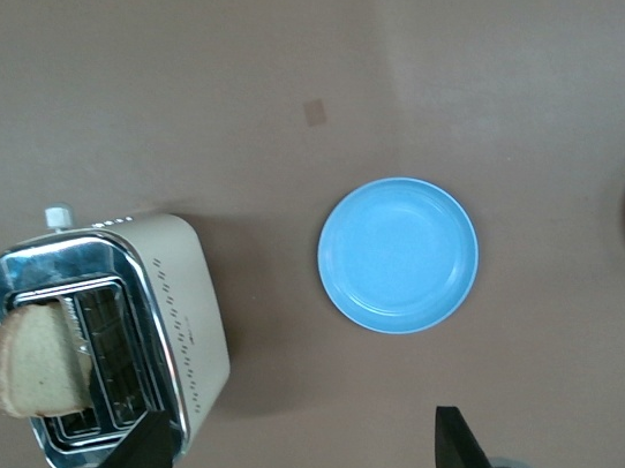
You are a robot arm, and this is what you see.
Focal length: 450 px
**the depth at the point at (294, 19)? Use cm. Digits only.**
54.4

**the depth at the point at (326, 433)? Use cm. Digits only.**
61.6

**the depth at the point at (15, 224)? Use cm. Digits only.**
60.1

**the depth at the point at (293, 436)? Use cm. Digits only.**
62.0

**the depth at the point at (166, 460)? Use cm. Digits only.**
14.6

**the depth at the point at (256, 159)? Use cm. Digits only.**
57.0

